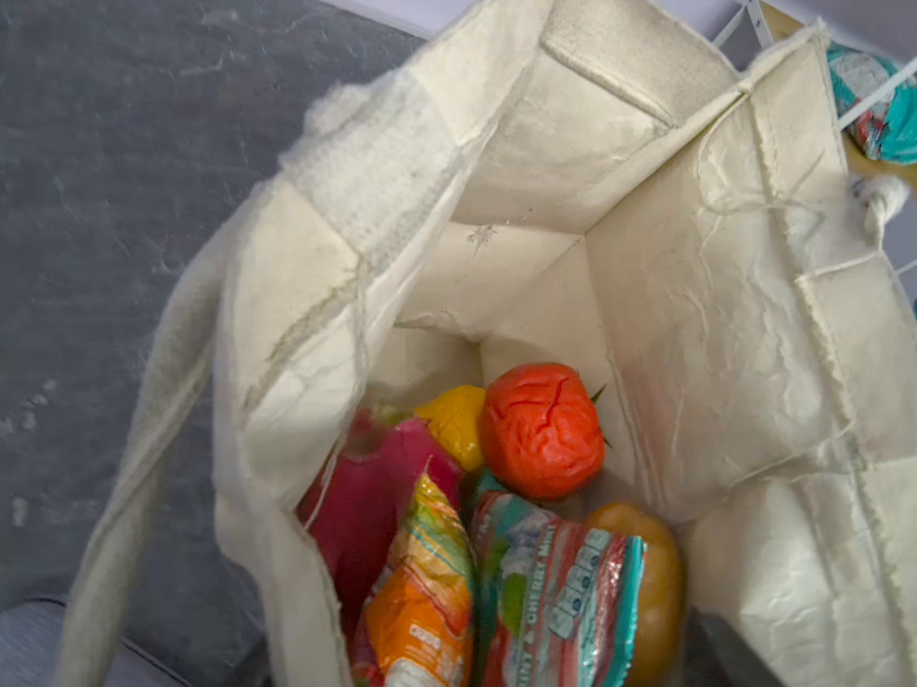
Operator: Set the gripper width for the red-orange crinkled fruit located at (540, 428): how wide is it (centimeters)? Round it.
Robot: 5 centimeters.
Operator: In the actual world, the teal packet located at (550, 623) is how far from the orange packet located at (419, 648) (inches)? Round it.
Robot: 2 inches.
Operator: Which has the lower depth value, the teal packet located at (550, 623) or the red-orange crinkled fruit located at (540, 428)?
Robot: The teal packet.
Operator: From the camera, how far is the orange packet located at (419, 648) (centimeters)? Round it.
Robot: 17 centimeters.
